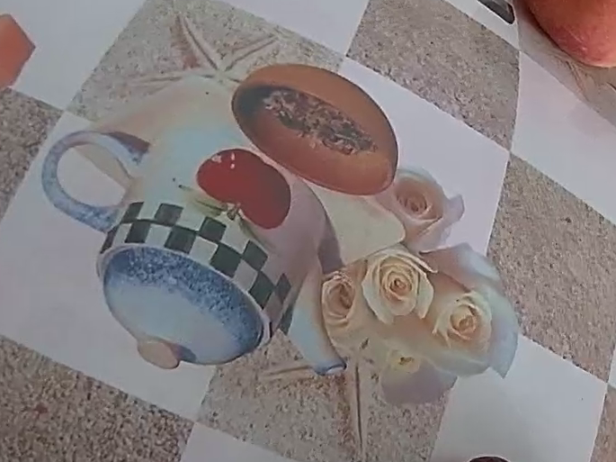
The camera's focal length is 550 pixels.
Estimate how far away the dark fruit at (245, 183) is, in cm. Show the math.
Physical size ≈ 2.6 cm
Edge pixels: (207, 159), (288, 210)
Apparent size = √((288 - 207)² + (210 - 159)²) = 96 px
Depth = focal length × physical size / apparent size = 550 × 2.6 / 96 = 14.9 cm
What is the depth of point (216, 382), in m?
0.135
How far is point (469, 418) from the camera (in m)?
0.153
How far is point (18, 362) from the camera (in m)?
0.121
